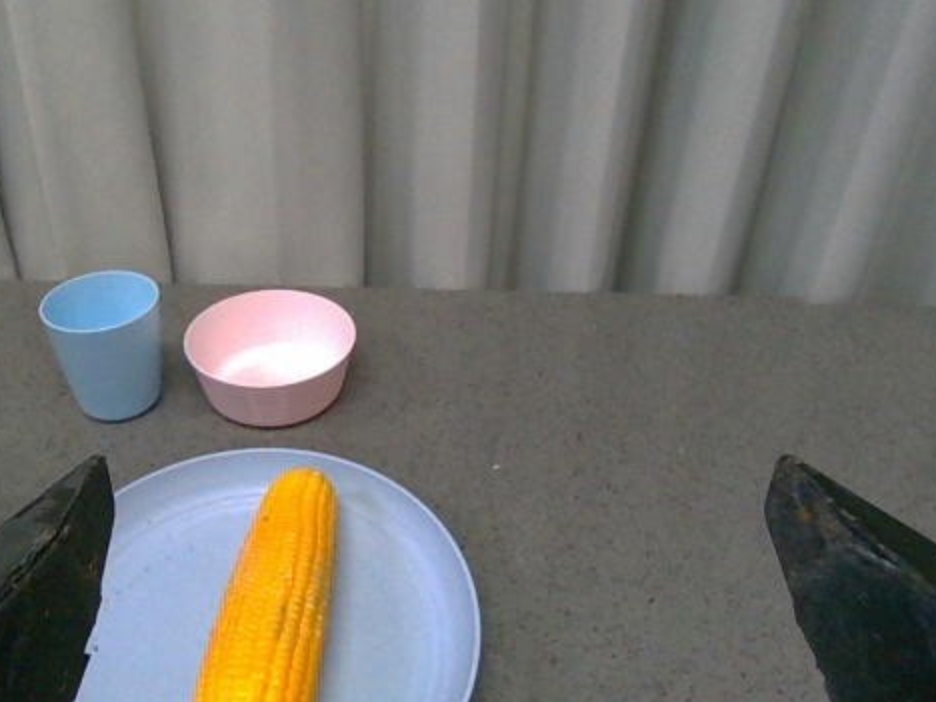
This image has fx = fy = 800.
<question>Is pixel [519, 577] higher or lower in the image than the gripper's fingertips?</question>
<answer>Pixel [519, 577] is lower in the image.</answer>
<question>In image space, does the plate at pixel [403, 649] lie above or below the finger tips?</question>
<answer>In the image, the plate at pixel [403, 649] is below the finger tips.</answer>
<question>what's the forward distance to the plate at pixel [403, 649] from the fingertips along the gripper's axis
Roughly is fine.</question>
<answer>Close to 7 in.</answer>
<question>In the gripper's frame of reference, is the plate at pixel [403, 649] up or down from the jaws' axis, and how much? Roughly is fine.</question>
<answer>Shift 11 in down.</answer>
